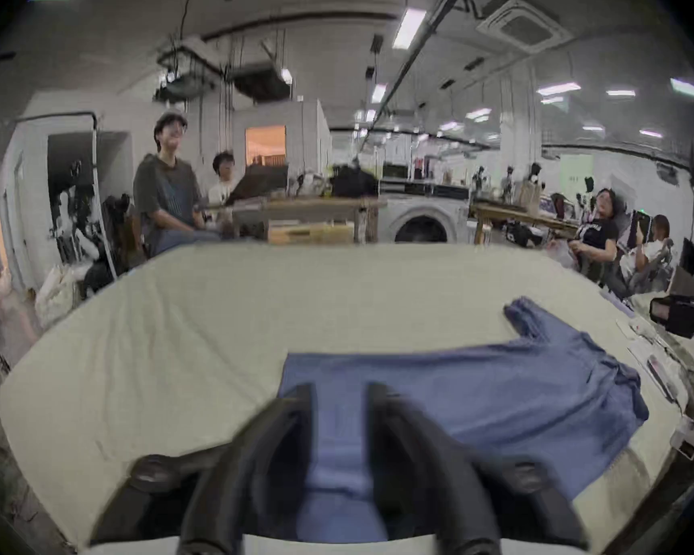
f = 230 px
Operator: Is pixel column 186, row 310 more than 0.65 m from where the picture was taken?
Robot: No.
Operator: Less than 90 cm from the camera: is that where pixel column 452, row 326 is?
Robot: Yes.
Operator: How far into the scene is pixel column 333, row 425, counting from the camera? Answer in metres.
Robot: Around 0.233 m.
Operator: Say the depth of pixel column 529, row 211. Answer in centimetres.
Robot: Around 126.7 cm.
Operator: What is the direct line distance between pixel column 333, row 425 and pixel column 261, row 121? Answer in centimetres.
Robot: Around 670.3 cm.
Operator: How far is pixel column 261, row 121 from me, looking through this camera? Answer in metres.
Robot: Around 4.867 m.
